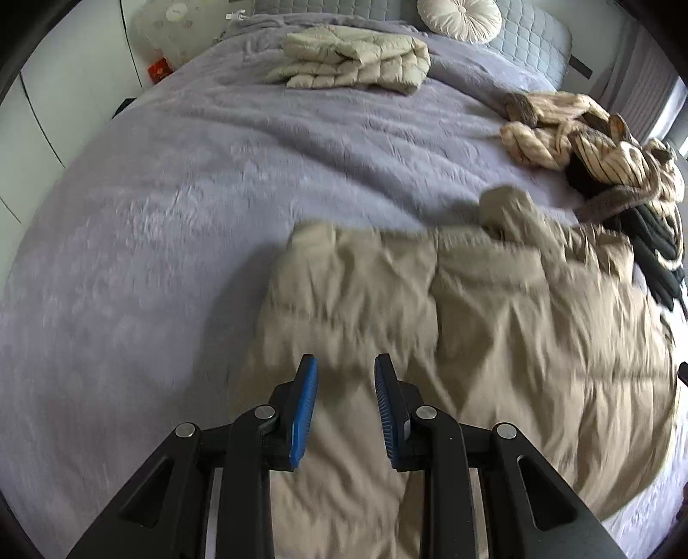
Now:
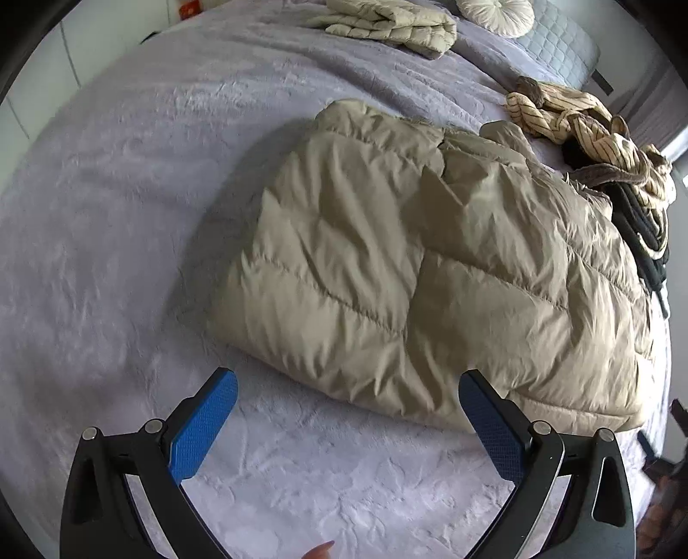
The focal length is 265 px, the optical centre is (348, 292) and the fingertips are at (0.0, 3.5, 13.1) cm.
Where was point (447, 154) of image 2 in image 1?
[442, 302]
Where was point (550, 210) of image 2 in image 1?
[569, 356]
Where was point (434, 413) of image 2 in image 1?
out of view
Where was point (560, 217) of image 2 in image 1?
[580, 358]
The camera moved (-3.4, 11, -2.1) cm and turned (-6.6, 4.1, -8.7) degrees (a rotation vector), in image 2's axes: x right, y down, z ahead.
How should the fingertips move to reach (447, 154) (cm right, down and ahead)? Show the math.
Same point in image 1: (442, 302)
Lens distortion: too large to triangulate
Estimated depth ≈ 18.2 cm
Right of the camera ≈ 8.0 cm
Down from the camera ≈ -11.1 cm
From the fingertips = (right, down, depth) - fingertips = (8.0, -11.1, 18.2) - (0.0, 3.5, 13.1) = (8.0, -14.6, 5.1) cm
Would the fingertips close on that exact spot? no
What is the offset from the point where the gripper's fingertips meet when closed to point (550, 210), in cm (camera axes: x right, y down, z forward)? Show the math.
Same point in image 1: (569, 356)
Lens distortion: too large to triangulate
Estimated depth ≈ 15.7 cm
Right of the camera ≈ 15.9 cm
Down from the camera ≈ -6.4 cm
From the fingertips = (right, down, depth) - fingertips = (15.9, -6.4, 15.7) - (0.0, 3.5, 13.1) = (15.9, -9.9, 2.6) cm
Would the fingertips close on that exact spot? no
